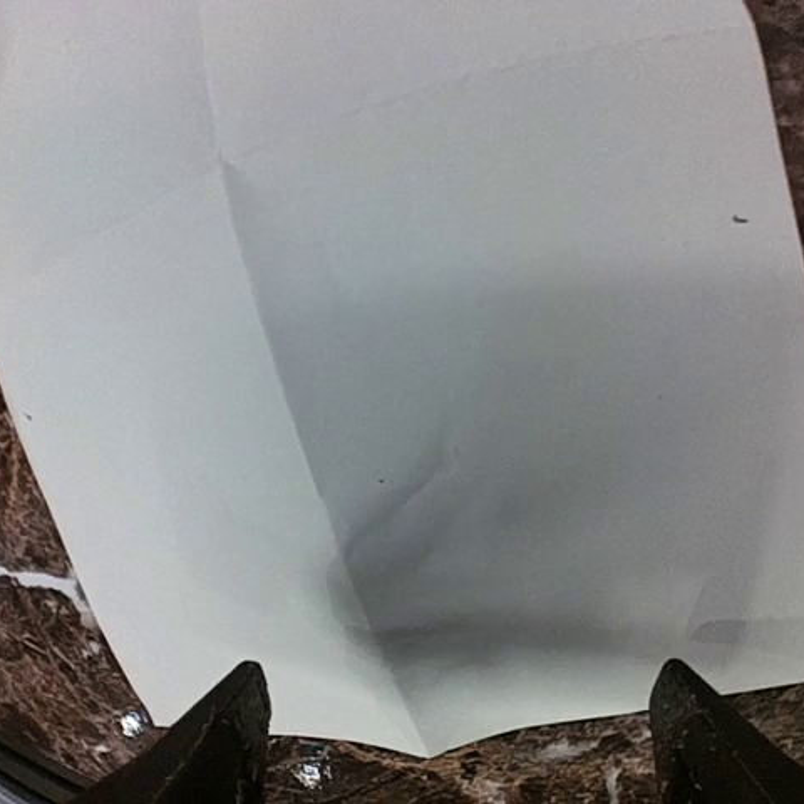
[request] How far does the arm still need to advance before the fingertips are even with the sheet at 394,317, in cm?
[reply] 3.5 cm
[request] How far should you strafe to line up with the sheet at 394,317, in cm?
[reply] left 1.2 cm
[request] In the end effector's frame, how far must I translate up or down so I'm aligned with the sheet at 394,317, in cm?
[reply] up 5.8 cm
